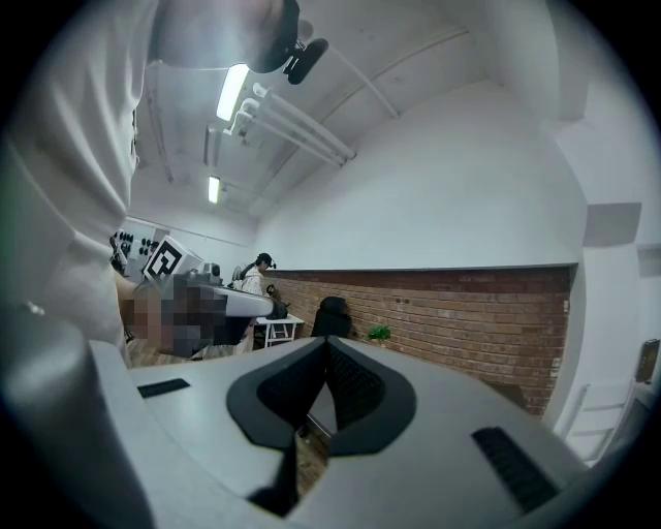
How far away from the viewer does the surface at (x=284, y=230) sit? Report lengths in m.
Answer: Roughly 2.79m.
What is the distance between the surface at (x=451, y=299) and the surface at (x=308, y=146), measured point to point? Report lengths in m.
Answer: About 2.03m, straight-line.
Distance of the surface at (x=404, y=147) relative to the surface at (x=363, y=175)? Report lengths in m.
Answer: Close to 0.50m.
In this picture, how far from the camera is the surface at (x=451, y=299)? Report lengths in m.
Answer: That's 0.85m.
Say the depth of the surface at (x=404, y=147). Report lengths in m.
Answer: The depth is 1.17m.
Compute the depth of the surface at (x=363, y=175) in camera coordinates. Report lengths in m.
Answer: Roughly 1.51m from the viewpoint.
